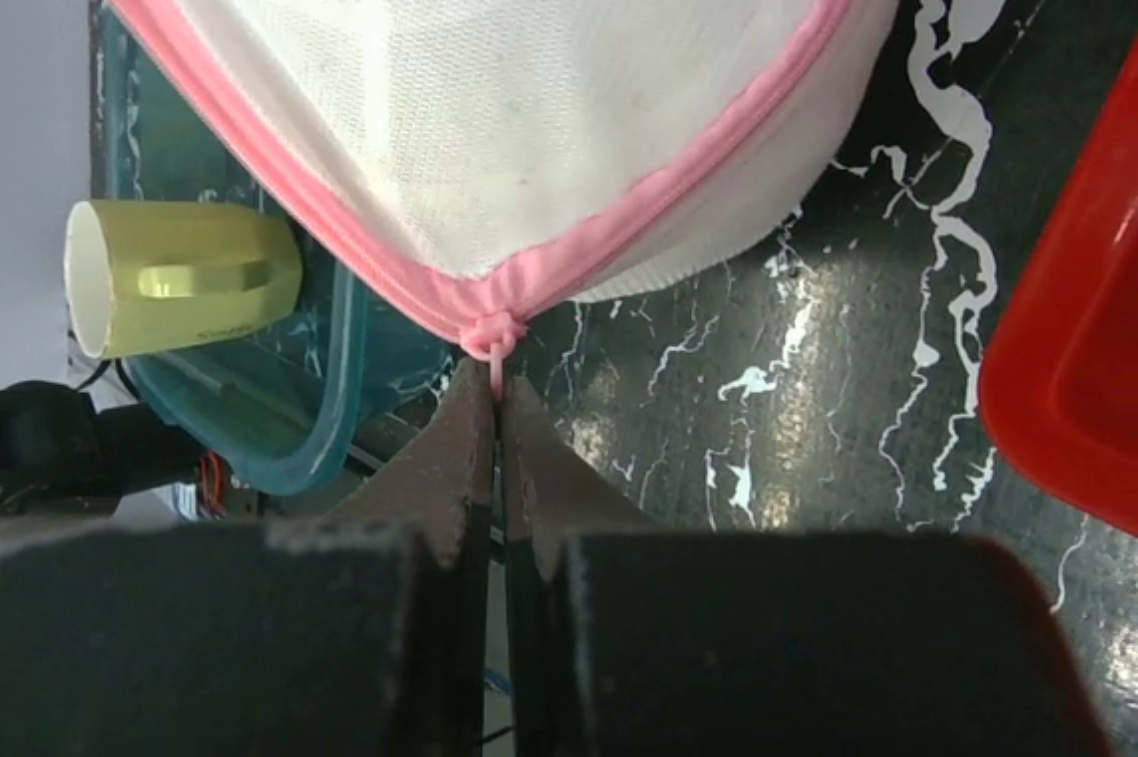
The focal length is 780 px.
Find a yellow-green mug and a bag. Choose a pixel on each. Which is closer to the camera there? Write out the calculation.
Yellow-green mug: at (166, 275), depth ≈ 36.3 cm
Bag: at (537, 52), depth ≈ 11.9 cm
Comparison: 11.9 < 36.3
Answer: bag
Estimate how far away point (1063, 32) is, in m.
0.202
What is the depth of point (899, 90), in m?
0.231
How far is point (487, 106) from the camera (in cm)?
12.3
